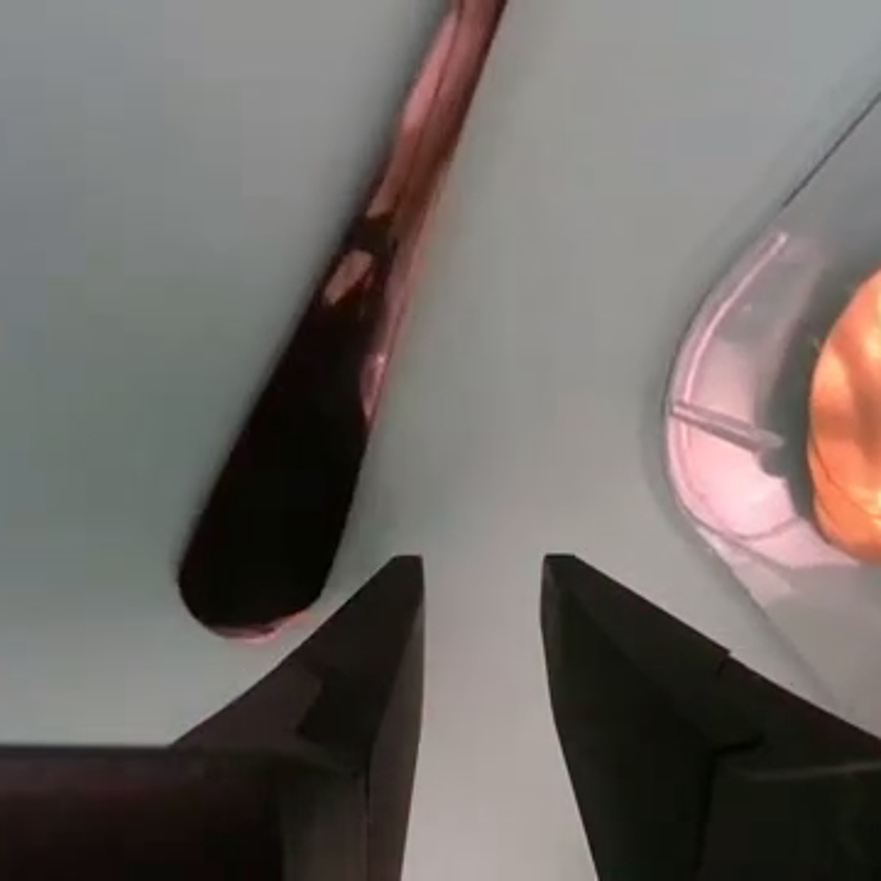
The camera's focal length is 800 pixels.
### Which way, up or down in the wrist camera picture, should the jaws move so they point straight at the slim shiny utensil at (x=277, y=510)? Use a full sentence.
As shown by the wrist cam, the gripper reaches the slim shiny utensil at (x=277, y=510) in aim by moving up.

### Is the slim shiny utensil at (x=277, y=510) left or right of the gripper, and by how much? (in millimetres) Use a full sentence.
The left-right offset of the slim shiny utensil at (x=277, y=510) with respect to the end effector is 28 millimetres to the left.

